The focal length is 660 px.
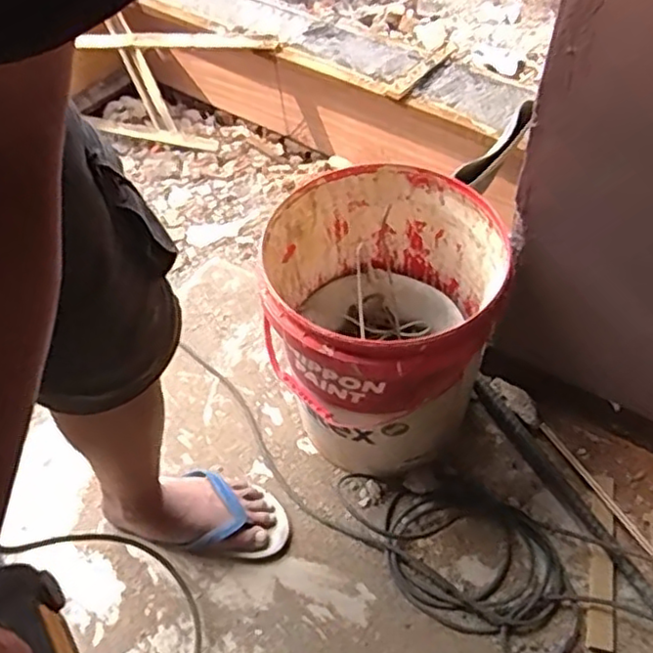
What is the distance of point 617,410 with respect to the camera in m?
0.998

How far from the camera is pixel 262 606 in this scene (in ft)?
3.018

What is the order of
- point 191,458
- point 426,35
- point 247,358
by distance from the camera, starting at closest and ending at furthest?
point 191,458, point 247,358, point 426,35

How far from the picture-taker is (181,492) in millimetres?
975

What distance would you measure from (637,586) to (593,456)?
7.91 inches

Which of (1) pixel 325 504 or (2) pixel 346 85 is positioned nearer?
(1) pixel 325 504

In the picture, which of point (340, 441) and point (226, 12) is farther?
point (226, 12)

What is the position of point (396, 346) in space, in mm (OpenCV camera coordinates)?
(77, 22, 718)

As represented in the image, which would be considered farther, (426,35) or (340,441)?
(426,35)

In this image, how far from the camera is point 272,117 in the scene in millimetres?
1605

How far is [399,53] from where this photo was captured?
1.397 m

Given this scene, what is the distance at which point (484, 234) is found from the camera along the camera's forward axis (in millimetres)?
855

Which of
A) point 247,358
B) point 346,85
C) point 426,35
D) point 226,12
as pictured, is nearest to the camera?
point 247,358

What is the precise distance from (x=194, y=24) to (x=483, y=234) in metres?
0.989

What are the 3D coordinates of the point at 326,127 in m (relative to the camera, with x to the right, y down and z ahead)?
(0.000, -0.458, 1.516)

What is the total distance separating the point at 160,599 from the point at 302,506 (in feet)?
0.747

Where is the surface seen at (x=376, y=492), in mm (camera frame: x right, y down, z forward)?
(77, 250, 998)

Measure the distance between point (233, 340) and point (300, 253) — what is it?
1.069ft

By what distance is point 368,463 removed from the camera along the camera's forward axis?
3.274 feet

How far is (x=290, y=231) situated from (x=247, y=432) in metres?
0.365

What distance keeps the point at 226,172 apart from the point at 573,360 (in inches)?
36.96

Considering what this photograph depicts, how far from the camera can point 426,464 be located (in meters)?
1.001

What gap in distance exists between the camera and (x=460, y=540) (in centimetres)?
95.3
